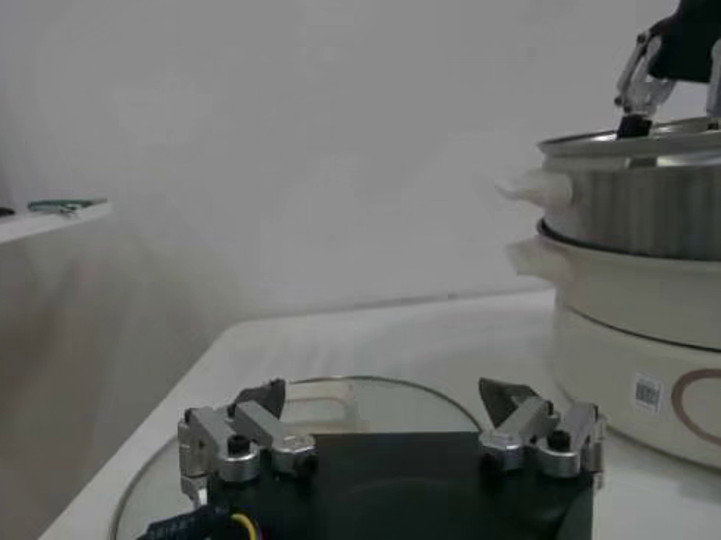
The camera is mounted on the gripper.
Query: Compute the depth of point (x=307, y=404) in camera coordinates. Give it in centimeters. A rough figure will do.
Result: Close to 35 cm.
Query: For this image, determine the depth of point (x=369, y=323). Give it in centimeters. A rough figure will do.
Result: Approximately 68 cm.
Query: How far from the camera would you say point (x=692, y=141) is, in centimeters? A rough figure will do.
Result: Estimated at 27 cm.
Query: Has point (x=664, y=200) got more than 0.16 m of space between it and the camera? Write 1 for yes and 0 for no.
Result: 1
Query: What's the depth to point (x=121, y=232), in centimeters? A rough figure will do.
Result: Around 75 cm.
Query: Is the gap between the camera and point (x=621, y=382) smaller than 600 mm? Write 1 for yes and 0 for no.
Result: 1
